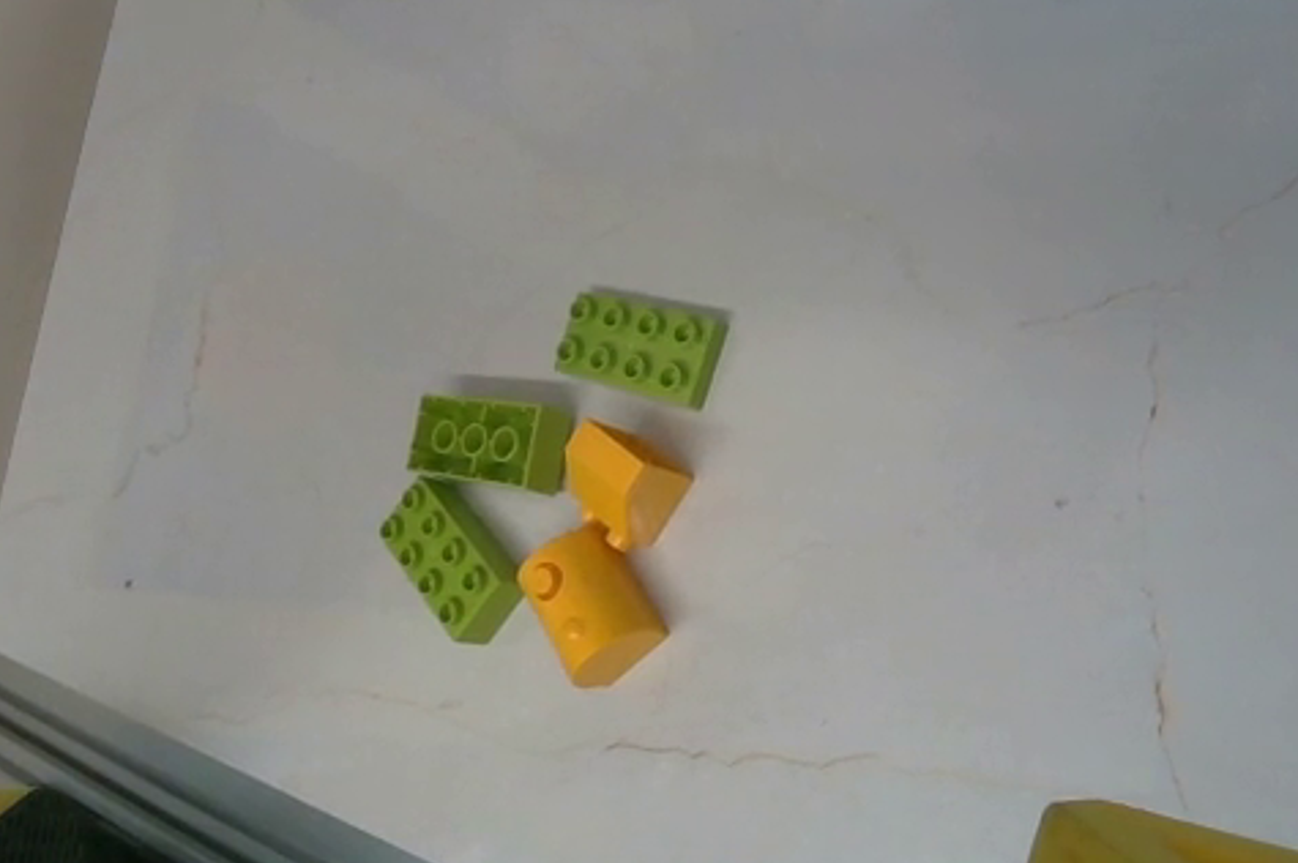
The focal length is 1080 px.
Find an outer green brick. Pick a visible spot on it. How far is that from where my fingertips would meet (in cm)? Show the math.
Where the fingertips would meet: at (548, 845), depth: about 9.4 cm
Outer green brick: at (640, 342), depth: about 38.5 cm
Forward = object depth - fingertip depth = 38.5 - 9.4 = 29.1 cm
Right of the fingertips: about 3.7 cm
Down from the fingertips: about -7.6 cm
Straight-line distance = sqrt(forward^2 + right^2 + down^2) = sqrt(29.1^2 + 3.7^2 + (-7.6)^2) = 30.3 cm
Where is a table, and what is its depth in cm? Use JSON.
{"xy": [894, 217], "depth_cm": 34.1}
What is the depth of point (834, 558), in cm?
33.3
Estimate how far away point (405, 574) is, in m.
0.45
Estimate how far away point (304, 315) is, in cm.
52.8
